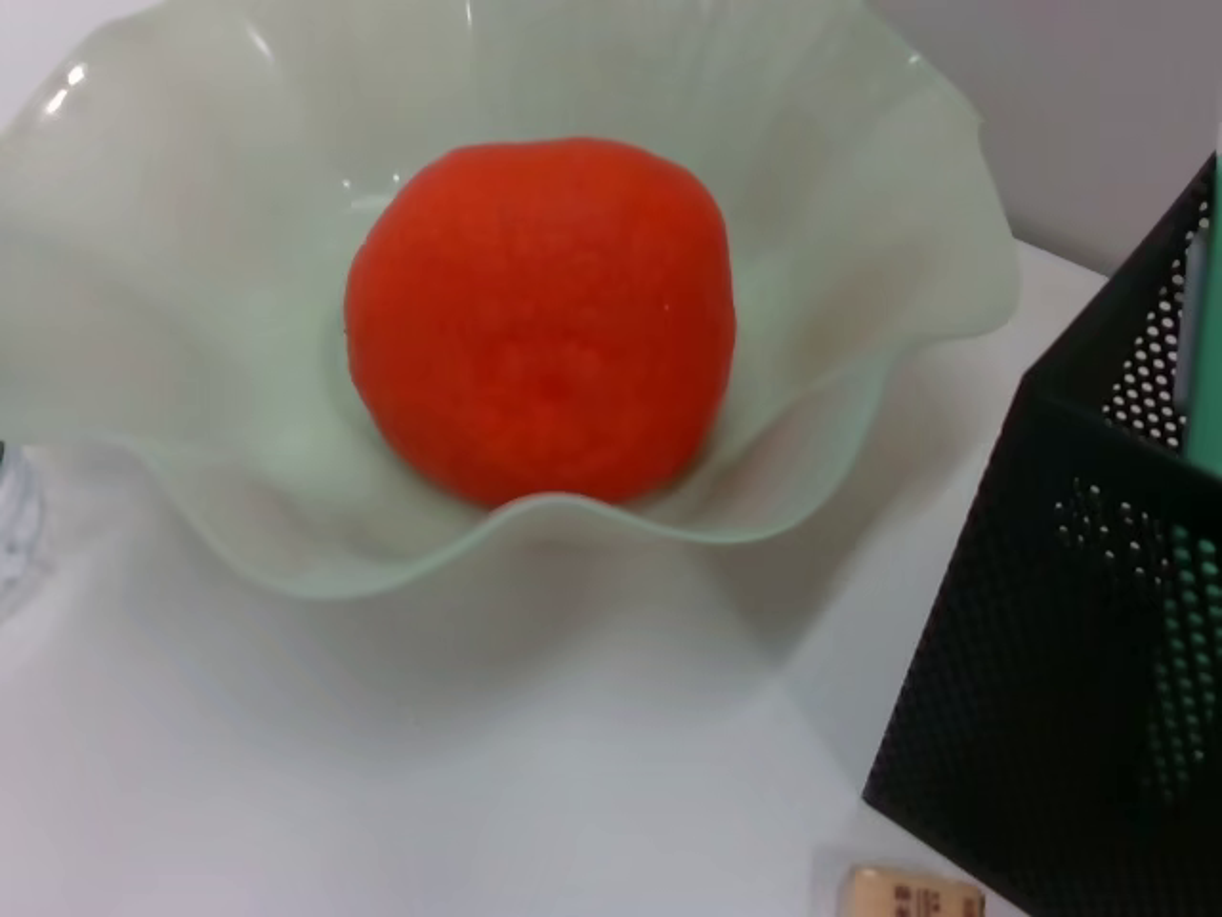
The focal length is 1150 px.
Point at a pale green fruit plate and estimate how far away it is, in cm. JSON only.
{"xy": [852, 174], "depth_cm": 28.3}
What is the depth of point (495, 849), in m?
0.21
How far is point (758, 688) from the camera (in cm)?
22.9
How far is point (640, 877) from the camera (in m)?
0.20
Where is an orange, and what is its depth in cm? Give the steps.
Position in the image: (543, 316)
Opposite edges: (348, 328), (734, 316)
Span in the image = sqrt((734 - 348)^2 + (328 - 316)^2) = 386 px
Physical span ≈ 8.0 cm
Depth = focal length * physical span / span in the image = 1150 * 8.0 / 386 = 23.8 cm
